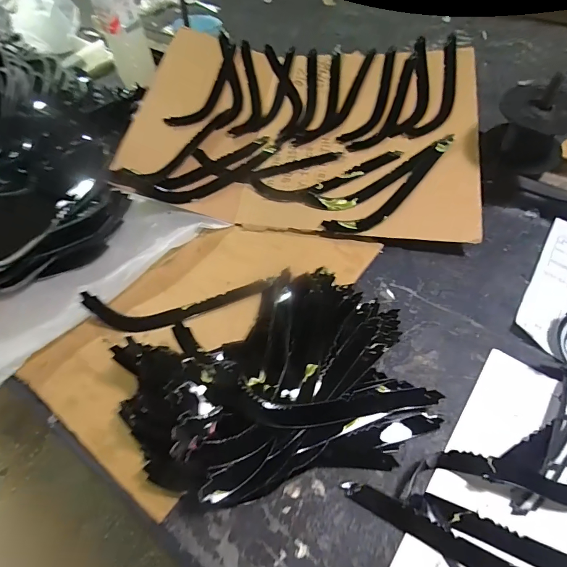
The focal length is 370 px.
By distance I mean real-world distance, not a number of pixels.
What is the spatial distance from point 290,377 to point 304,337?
0.048 m

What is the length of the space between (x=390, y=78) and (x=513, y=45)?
505 mm

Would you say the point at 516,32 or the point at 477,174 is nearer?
the point at 477,174

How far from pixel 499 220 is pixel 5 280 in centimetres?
63.1

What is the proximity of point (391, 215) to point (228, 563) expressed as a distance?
407mm

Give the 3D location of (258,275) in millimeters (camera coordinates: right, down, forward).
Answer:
(-31, -9, 455)

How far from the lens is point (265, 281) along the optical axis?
448 millimetres

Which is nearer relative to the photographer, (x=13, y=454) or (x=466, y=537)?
(x=466, y=537)

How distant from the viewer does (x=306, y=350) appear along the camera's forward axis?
0.357m

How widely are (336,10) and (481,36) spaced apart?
0.386m

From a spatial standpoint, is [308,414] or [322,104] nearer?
[308,414]

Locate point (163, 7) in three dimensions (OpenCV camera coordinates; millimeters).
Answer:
(-330, -758, 1019)

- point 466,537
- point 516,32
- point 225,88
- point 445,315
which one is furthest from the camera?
point 516,32

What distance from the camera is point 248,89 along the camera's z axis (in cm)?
60.3

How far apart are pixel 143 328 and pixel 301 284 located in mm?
186

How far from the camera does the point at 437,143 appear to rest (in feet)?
1.655

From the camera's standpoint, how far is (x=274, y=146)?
0.555 m

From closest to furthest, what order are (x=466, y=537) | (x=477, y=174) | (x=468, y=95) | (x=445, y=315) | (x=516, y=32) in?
(x=466, y=537) → (x=445, y=315) → (x=477, y=174) → (x=468, y=95) → (x=516, y=32)

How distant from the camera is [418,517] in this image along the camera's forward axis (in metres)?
0.305

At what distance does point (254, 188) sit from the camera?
0.524 m

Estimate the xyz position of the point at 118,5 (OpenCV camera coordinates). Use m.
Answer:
(-0.282, -0.476, 0.635)

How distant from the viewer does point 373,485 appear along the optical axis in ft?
1.067

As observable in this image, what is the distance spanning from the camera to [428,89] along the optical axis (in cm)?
56.2
